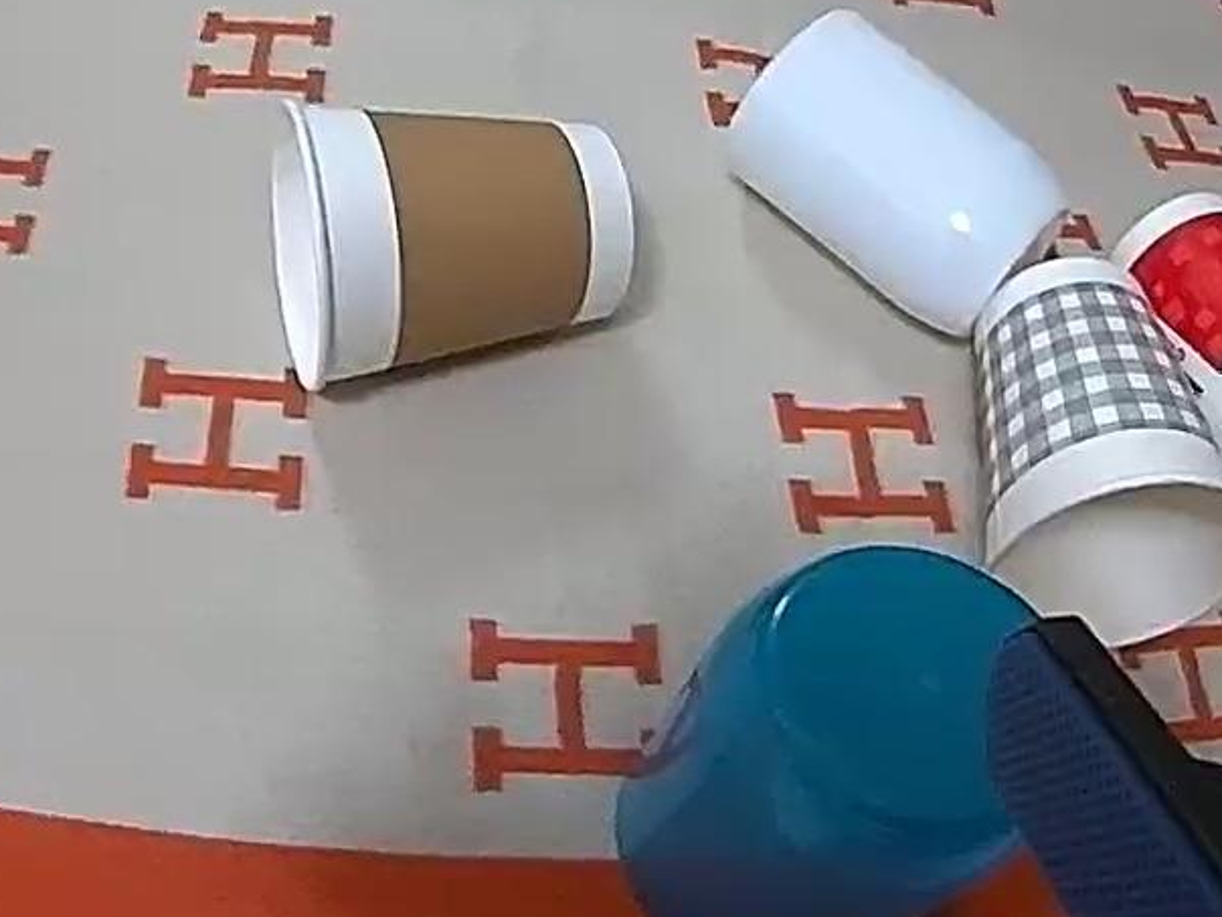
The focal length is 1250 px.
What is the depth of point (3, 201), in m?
0.371
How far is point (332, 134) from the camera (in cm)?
30.0
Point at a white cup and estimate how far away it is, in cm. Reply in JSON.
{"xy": [854, 140], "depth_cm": 33.8}
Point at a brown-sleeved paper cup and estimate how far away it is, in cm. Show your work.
Pixel: (427, 241)
Edges: (454, 116), (454, 355)
Span in the image = 355 - 116 = 239 px
Actual span ~ 6.0 cm
Depth = focal length * actual span / span in the image = 1250 * 6.0 / 239 = 31.4 cm
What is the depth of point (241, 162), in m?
0.385
